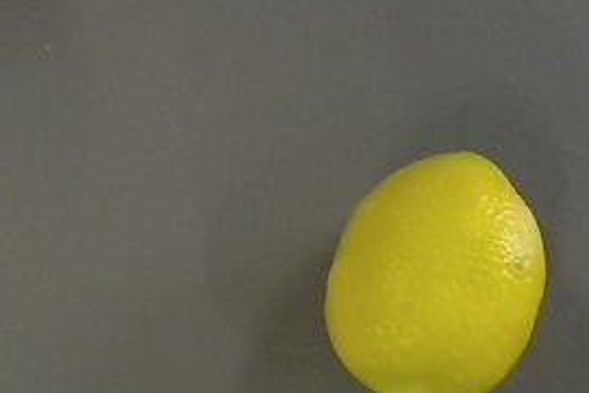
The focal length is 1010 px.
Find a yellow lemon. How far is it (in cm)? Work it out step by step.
Pixel: (440, 272)
Opposite edges: (351, 370), (523, 198)
Size in the image = √((523 - 351)² + (370 - 198)²) = 243 px
Physical size ≈ 8.1 cm
Distance = focal length × physical size / size in the image = 1010 × 8.1 / 243 = 33.7 cm
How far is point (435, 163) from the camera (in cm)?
34.1
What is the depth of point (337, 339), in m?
0.329
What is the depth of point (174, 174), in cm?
38.1
